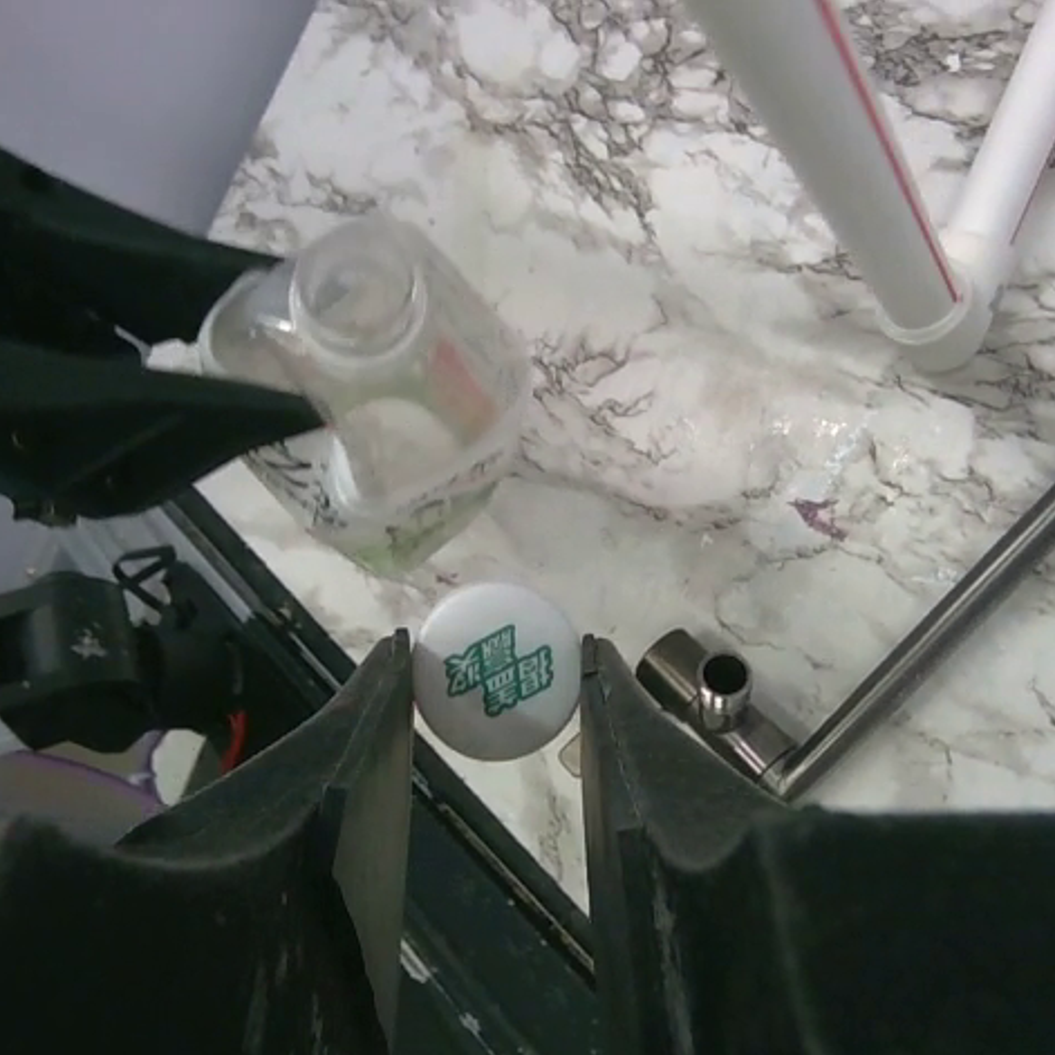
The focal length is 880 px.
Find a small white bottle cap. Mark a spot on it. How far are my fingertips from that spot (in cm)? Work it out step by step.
Where the fingertips would meet: pixel (507, 657), depth ≈ 14.9 cm
Small white bottle cap: pixel (498, 648), depth ≈ 14.2 cm
Ahead = object depth - fingertip depth = 14.2 - 14.9 = -0.7 cm
Right of the fingertips ≈ -0.1 cm
Down from the fingertips ≈ -0.2 cm
Straight-line distance = √(ahead² + right² + down²) = √((-0.7)² + (-0.1)² + (-0.2)²) = 0.7 cm
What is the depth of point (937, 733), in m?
0.332
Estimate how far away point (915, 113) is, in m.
0.372
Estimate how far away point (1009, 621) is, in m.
0.324
